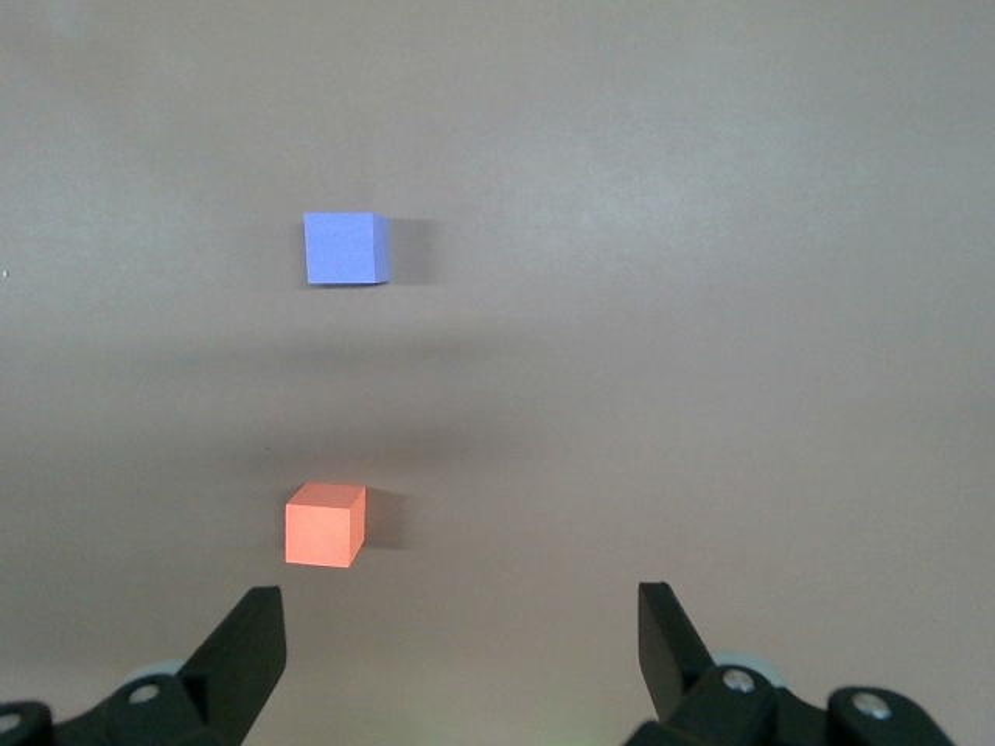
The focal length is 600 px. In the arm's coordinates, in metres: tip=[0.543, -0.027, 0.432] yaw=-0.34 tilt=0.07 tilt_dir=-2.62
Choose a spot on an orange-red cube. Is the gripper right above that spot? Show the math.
Orange-red cube: at (324, 527)
Spot straight below the gripper: (507, 360)
Offset right in the picture: about -0.172 m
Offset up in the picture: about -0.149 m
Picture right, in the arm's axes = (cos(yaw), sin(yaw)) = (cos(-0.34), sin(-0.34)) = (0.943, -0.333)
Picture up, in the arm's axes = (-sin(yaw), cos(yaw)) = (0.333, 0.943)
Move = offset right * picture right + offset up * picture up = -0.172 * (0.943, -0.333) + (-0.149) * (0.333, 0.943) = (-0.212, -0.083) m
Goal = tip + move = (0.543, -0.027) + (-0.212, -0.083) = (0.331, -0.110) m
Length of the move = sqrt((-0.212)^2 + (-0.083)^2) = 0.228 m
Lined up (within 0.02 m)? 0.228 >= 0.02, so no
